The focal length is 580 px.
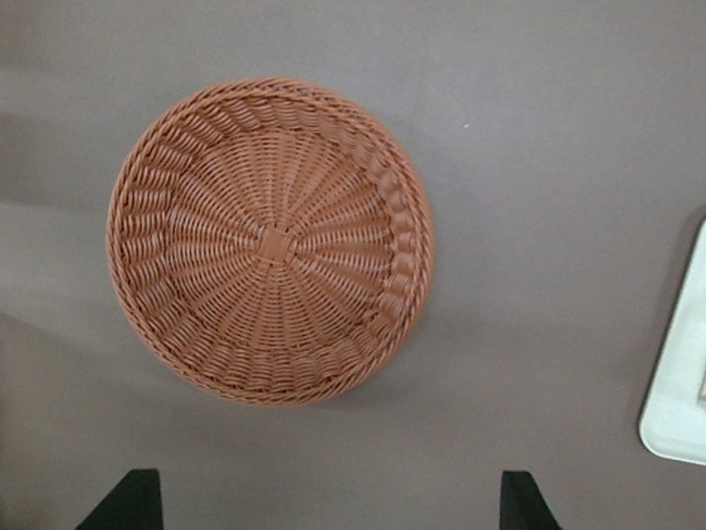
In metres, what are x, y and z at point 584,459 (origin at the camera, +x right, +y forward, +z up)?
(0.243, 0.586, -0.204)

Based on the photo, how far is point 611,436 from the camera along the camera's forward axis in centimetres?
58.1

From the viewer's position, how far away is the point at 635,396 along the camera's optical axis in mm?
574

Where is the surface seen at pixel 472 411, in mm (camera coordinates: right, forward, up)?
(123, 585, -151)

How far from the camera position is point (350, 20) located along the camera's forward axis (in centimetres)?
54.1

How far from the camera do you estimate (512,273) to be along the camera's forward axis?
56.4 centimetres

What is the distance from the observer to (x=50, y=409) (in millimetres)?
610

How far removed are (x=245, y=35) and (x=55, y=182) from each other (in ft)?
0.762

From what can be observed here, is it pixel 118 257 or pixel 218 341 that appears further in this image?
pixel 218 341

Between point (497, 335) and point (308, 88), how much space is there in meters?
0.295

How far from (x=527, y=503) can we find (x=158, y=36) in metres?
0.548

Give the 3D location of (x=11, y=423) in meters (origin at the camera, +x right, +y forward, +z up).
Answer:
(-0.359, 0.614, -0.167)

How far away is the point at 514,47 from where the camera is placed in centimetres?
53.6

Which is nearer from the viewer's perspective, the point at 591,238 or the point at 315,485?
the point at 591,238

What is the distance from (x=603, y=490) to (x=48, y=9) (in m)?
0.723

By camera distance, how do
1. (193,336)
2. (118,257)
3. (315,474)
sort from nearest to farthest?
(118,257) < (193,336) < (315,474)

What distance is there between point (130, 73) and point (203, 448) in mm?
378

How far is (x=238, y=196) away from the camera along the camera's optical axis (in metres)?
0.554

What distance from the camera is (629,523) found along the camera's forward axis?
1.943 feet

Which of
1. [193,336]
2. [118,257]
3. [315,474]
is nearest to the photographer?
[118,257]

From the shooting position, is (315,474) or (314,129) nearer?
(314,129)

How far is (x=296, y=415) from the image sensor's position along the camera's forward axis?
0.596 m

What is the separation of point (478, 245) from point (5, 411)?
519 mm
